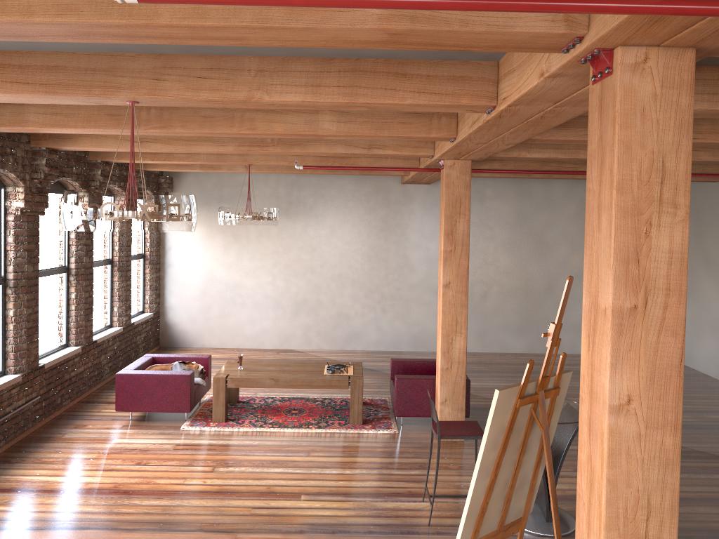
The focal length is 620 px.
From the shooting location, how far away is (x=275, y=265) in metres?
11.4

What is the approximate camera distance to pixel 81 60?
375 cm

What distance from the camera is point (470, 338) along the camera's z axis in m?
11.5

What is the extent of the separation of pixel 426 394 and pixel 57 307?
4704mm

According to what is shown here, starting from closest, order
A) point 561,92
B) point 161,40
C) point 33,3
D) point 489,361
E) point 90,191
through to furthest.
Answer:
point 33,3 → point 161,40 → point 561,92 → point 90,191 → point 489,361

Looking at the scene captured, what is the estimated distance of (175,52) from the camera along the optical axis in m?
3.73

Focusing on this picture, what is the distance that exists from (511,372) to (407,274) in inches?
102

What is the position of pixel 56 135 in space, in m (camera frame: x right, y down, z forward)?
(-3.25, -1.13, 6.67)

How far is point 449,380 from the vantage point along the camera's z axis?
6807 mm

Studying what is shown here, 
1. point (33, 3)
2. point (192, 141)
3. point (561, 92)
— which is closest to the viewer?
point (33, 3)

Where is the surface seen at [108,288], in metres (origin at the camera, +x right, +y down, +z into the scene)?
(-3.81, 0.73, 9.43)

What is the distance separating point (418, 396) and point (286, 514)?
2.48 meters

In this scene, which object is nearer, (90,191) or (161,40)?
(161,40)

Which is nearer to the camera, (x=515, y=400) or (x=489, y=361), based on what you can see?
(x=515, y=400)

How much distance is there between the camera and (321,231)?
37.5 ft

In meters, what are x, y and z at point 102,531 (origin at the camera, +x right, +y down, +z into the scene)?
(-1.96, 2.21, 4.73)

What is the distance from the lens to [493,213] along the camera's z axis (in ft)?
37.5

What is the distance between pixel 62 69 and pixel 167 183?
7.51m

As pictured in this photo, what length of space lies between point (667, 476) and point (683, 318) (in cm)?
61

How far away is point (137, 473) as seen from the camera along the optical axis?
229 inches

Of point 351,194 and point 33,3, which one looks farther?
point 351,194

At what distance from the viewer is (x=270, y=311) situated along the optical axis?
37.6 feet

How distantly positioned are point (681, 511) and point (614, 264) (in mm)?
4047
